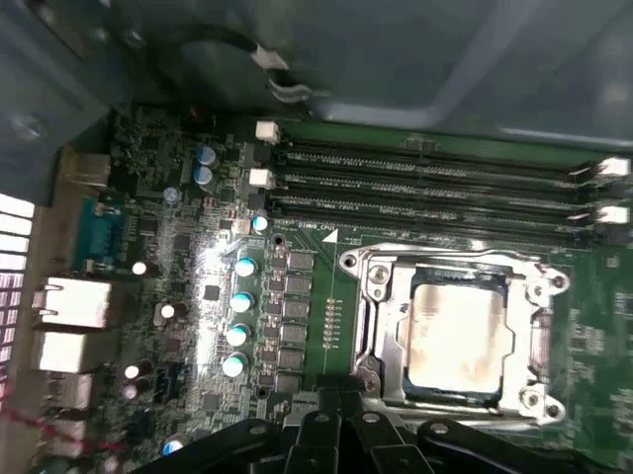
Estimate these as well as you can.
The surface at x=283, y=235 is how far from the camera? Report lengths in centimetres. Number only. 17.7
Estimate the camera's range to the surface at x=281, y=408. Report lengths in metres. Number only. 0.169
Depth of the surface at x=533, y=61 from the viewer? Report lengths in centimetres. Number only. 12.6
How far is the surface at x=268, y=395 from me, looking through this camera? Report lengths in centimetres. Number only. 17.0
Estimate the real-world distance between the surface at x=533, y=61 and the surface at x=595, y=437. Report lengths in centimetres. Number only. 16.1
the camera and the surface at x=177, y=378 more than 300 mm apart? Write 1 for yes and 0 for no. 0
